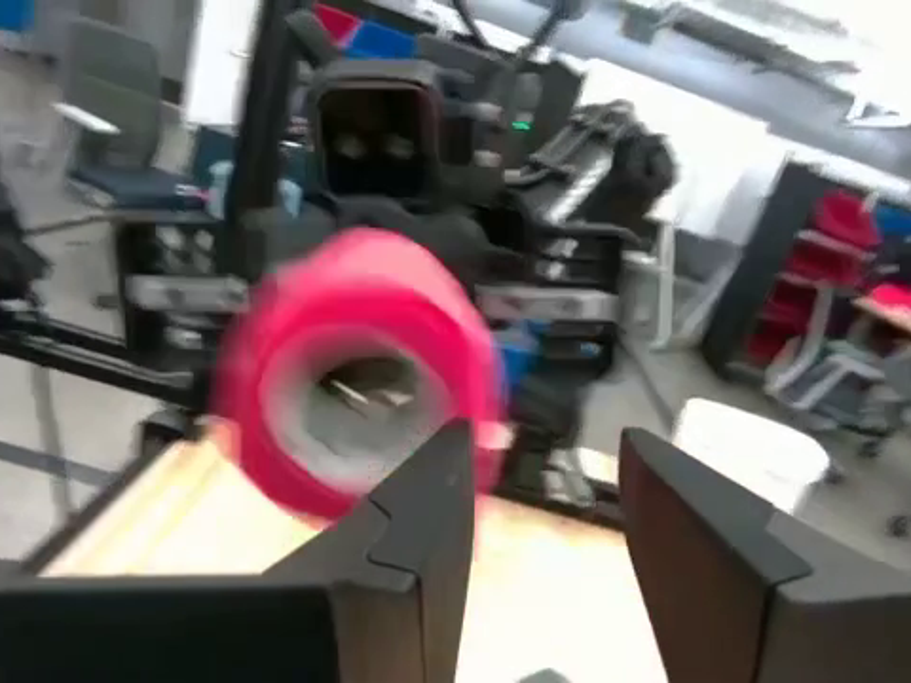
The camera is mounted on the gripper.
the bandage roll seen at (369, 302) lateral displacement from the gripper axis (cm):
left by 3.2
the bandage roll seen at (369, 302) height off gripper centerline, wrist view (cm):
up by 2.5
the bandage roll seen at (369, 302) forward separation from fingertips along the gripper's pointing direction (cm):
0.6
